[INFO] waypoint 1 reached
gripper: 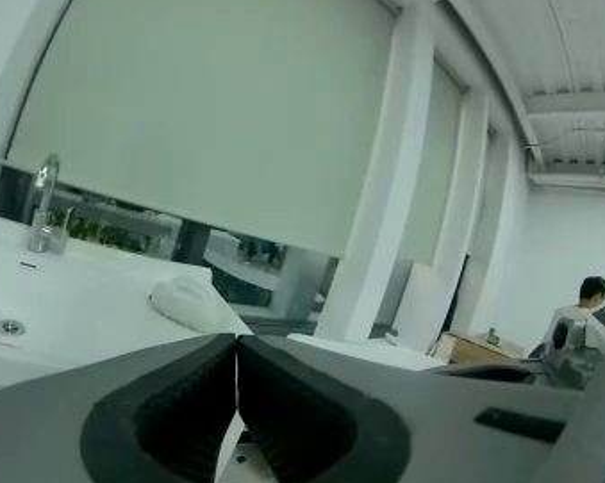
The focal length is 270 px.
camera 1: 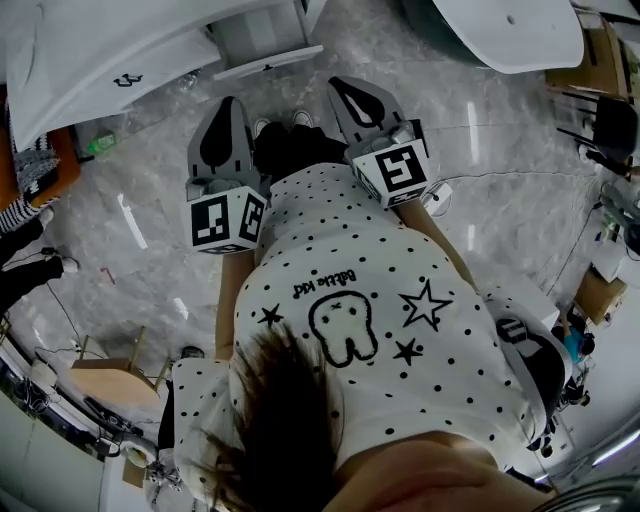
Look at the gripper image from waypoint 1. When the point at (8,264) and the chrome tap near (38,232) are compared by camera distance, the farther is the chrome tap near (38,232).
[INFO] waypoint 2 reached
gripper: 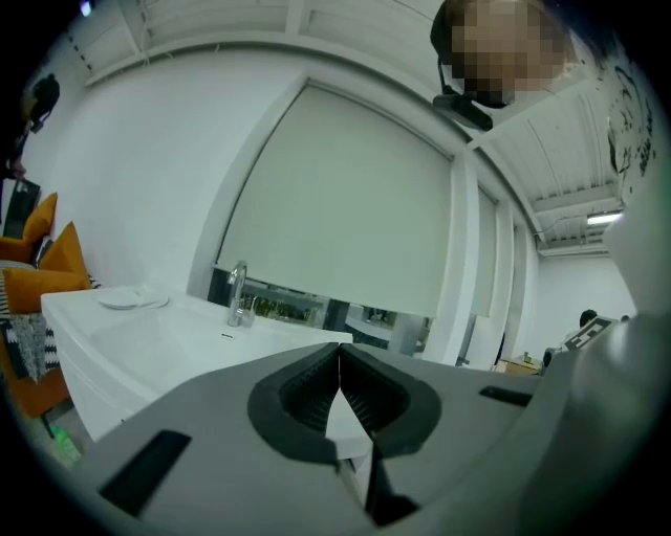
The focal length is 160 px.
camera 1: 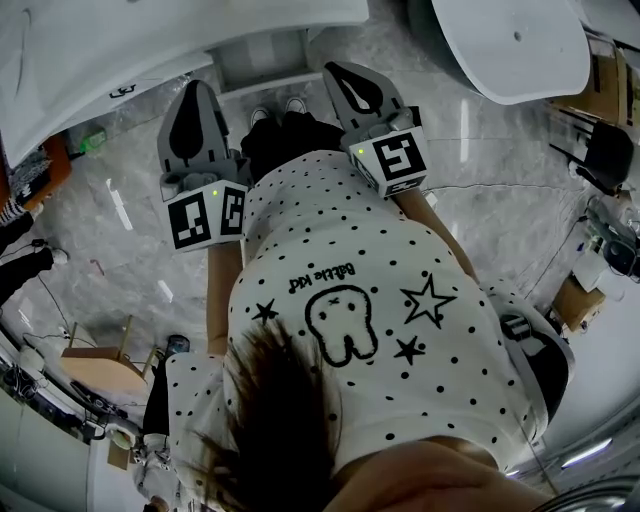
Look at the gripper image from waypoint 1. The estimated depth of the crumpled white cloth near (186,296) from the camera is 49 cm.
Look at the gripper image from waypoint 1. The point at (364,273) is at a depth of 132 cm.
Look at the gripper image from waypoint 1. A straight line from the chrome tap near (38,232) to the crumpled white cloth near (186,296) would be 37 cm long.
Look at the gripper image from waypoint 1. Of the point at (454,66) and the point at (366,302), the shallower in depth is the point at (366,302).
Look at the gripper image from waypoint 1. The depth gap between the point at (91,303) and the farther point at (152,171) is 32 cm.
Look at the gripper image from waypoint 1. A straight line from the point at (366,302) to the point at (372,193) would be 52 cm long.
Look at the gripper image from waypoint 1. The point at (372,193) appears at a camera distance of 133 cm.
